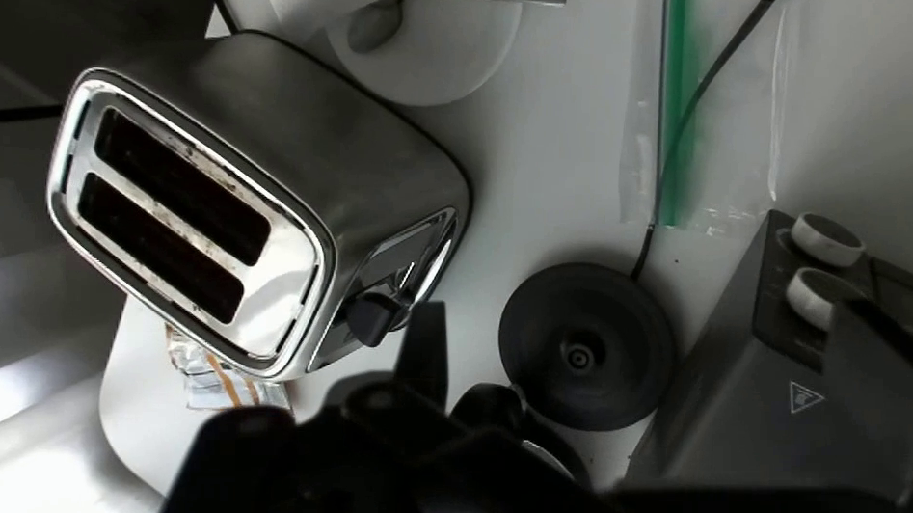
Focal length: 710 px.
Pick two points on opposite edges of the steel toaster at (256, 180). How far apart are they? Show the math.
True size ~ 22.4 cm
Endpoints: (160, 318), (333, 73)
Size in the image = sqrt((333 - 160)**2 + (318 - 73)**2) = 300 px
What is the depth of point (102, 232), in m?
0.48
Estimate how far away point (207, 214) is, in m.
0.45
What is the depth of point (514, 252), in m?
0.57
